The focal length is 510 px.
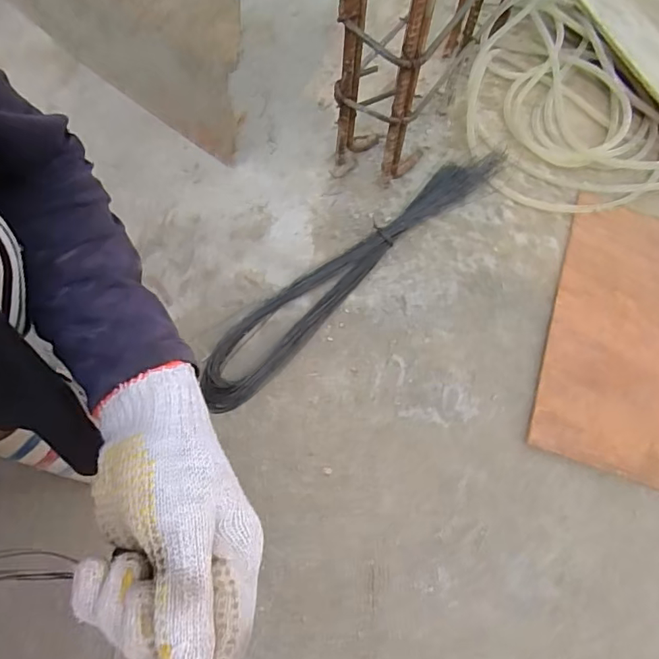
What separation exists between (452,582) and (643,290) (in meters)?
0.382

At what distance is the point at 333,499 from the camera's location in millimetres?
510

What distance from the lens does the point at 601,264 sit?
1.955 feet

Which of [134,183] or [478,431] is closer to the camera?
[478,431]

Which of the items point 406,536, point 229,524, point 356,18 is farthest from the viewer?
point 406,536

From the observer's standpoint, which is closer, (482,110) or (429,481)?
(429,481)

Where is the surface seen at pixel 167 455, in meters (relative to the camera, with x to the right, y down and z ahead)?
(-0.079, 0.060, 0.260)

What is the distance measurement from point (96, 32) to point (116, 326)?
21.69 inches

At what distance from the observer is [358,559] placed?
49.3cm

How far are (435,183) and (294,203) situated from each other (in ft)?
0.585

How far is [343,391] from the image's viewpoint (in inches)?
21.69

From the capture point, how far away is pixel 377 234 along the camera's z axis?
593 mm

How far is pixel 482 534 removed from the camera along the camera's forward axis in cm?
50.3

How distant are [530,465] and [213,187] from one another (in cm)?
48.3

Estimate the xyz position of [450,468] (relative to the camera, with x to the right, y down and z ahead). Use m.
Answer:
(0.119, 0.134, 0.521)

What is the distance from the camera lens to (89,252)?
30.9 cm

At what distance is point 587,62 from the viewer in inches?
26.79

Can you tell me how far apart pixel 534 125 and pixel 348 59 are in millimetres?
322

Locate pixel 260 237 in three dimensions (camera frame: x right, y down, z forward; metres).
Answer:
(-0.083, -0.113, 0.612)

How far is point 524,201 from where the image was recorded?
0.625 m

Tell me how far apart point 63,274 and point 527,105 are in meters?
0.632

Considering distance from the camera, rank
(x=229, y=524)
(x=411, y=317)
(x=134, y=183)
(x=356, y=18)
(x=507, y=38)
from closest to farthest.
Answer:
1. (x=229, y=524)
2. (x=356, y=18)
3. (x=411, y=317)
4. (x=134, y=183)
5. (x=507, y=38)

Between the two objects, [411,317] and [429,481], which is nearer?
[429,481]
